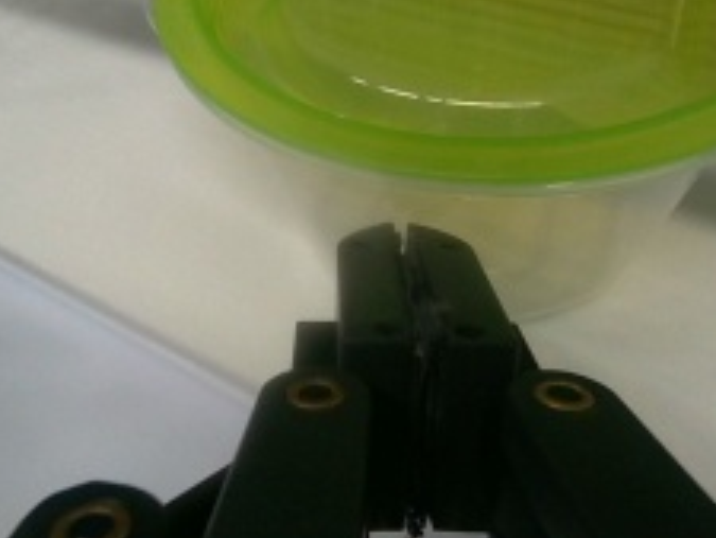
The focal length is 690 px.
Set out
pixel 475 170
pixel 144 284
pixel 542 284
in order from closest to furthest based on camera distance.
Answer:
1. pixel 475 170
2. pixel 542 284
3. pixel 144 284

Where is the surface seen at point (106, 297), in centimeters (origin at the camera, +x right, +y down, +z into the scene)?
(-5.8, 0.7, 15.6)

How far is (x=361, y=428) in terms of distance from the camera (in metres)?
0.068

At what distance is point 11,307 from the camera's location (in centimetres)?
17.3

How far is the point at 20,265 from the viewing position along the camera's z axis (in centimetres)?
16.7

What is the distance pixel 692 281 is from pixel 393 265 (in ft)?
0.264

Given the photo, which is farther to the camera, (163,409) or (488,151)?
(163,409)

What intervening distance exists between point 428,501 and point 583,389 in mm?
23

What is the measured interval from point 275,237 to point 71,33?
11.5 centimetres

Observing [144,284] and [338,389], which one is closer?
[338,389]

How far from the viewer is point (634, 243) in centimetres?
15.1

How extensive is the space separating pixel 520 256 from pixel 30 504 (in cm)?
11.3

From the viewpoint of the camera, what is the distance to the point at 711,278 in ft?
0.474

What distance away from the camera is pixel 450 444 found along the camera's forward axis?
79 millimetres

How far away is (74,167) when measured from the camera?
0.181 metres

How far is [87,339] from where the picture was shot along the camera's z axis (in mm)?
166

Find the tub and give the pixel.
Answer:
(517, 49)

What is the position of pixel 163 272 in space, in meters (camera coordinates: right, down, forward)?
(-0.045, 0.001, 0.158)
